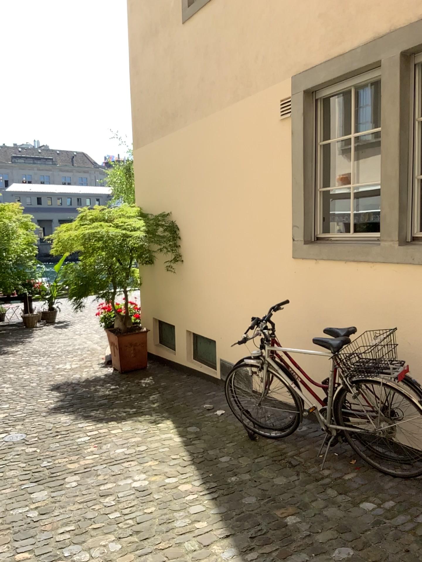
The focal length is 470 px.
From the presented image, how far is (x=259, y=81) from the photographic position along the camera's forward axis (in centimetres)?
438

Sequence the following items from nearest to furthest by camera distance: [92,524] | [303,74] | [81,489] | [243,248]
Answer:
1. [92,524]
2. [81,489]
3. [303,74]
4. [243,248]

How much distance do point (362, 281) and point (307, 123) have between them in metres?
1.48

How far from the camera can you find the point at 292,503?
2.77 m

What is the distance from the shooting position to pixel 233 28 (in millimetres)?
4660

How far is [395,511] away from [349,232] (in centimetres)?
234

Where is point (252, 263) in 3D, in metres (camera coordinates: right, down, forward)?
(0.41, -0.16, 4.66)

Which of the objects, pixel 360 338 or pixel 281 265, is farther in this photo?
pixel 281 265

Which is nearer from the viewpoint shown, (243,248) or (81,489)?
(81,489)

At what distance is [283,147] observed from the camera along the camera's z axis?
13.9ft

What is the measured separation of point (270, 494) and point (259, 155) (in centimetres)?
296

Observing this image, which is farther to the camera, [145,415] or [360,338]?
[145,415]

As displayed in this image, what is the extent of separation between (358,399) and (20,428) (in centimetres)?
301

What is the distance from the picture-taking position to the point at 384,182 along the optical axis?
322cm

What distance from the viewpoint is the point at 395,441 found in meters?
3.34

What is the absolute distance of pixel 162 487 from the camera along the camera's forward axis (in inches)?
120

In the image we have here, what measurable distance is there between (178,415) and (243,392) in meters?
0.68

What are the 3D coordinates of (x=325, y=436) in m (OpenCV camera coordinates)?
(0.86, 1.19, 3.55)

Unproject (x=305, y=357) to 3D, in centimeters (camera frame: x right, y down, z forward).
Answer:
(82, 69, 411)

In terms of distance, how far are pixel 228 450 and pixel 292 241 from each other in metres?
1.81

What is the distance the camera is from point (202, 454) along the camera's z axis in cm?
355

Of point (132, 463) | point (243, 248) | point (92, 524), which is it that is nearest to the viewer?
point (92, 524)

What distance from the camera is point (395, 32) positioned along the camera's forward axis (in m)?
3.08
